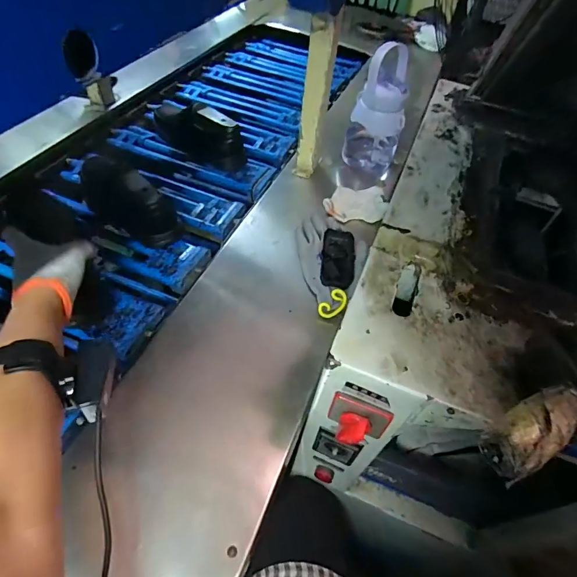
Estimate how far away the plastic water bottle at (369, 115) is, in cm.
77.4
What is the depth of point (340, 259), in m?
0.597
